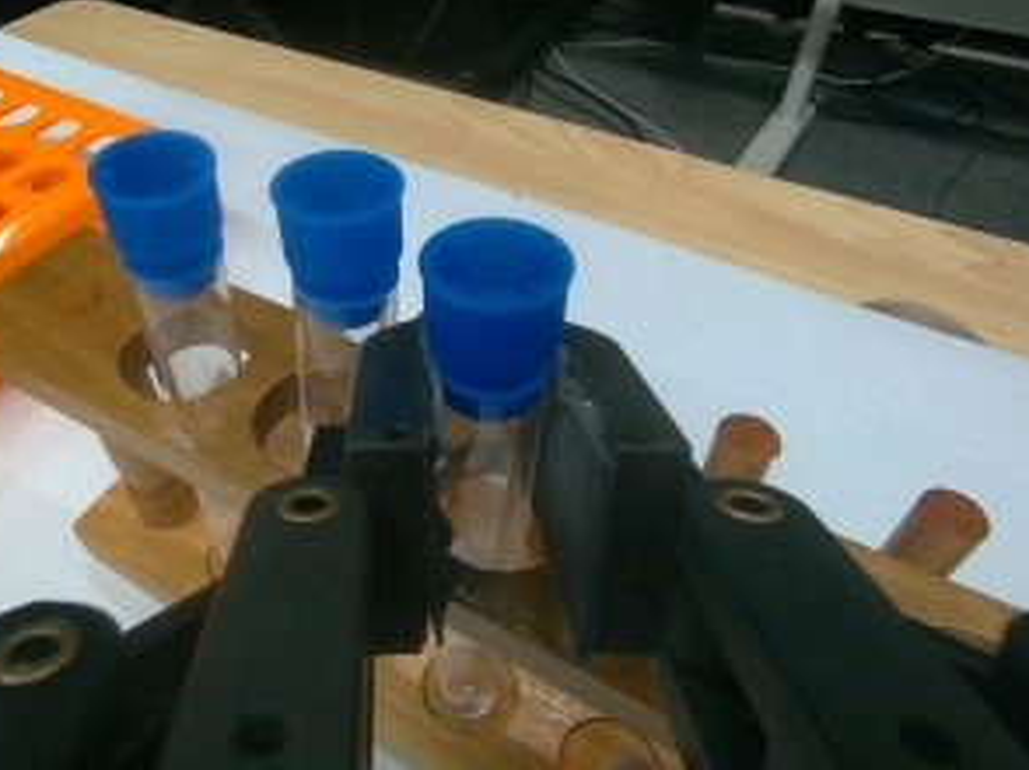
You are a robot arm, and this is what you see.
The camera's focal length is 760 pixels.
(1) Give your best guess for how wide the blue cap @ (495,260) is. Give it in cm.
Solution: 1.2 cm
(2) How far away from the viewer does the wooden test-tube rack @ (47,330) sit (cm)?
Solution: 13.5 cm
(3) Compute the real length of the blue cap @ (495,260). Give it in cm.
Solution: 1.9 cm
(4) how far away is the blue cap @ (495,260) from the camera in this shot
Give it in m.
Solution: 0.069 m
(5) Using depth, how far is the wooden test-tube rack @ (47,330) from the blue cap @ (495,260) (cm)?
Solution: 9.8 cm
